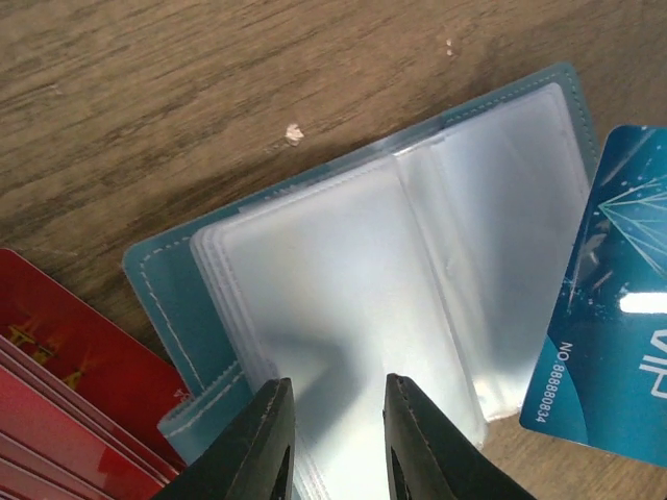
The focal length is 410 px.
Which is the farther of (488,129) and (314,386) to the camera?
(488,129)

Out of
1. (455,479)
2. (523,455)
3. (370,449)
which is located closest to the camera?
(455,479)

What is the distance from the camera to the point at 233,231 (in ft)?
0.30

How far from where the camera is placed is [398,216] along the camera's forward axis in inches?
4.27

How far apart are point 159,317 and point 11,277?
0.108 feet

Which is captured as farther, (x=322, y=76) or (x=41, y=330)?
(x=322, y=76)

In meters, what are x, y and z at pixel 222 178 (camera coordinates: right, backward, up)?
(-0.031, -0.109, 0.020)

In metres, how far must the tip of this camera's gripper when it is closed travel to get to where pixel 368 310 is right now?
0.02

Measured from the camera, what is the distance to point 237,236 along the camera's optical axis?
9.1cm

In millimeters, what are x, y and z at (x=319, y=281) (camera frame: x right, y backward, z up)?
(-4, -99, -7)

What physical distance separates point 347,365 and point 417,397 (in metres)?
0.03

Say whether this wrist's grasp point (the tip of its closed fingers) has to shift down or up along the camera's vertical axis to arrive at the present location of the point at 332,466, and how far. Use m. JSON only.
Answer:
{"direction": "down", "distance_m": 0.020}

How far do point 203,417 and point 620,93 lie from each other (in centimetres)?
19.3

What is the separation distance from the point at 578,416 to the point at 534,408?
0.01m

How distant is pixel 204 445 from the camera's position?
93 mm

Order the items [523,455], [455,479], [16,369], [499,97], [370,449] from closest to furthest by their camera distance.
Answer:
1. [455,479]
2. [16,369]
3. [370,449]
4. [499,97]
5. [523,455]

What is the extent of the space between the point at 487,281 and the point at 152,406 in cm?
10.3

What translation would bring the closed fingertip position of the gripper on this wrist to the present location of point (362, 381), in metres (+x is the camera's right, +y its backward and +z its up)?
(0.006, -0.011, 0.001)

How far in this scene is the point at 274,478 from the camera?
7.5 centimetres

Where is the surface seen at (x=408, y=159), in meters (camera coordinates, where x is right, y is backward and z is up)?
(0.020, -0.116, 0.027)

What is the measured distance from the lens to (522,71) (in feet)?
0.48

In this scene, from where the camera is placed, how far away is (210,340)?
0.332 ft

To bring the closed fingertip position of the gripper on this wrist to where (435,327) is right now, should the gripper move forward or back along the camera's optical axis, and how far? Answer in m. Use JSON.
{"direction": "forward", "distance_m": 0.021}

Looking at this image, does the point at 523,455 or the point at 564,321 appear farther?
the point at 523,455

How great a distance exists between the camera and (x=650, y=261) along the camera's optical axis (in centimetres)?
9.3

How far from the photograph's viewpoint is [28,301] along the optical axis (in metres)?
0.09
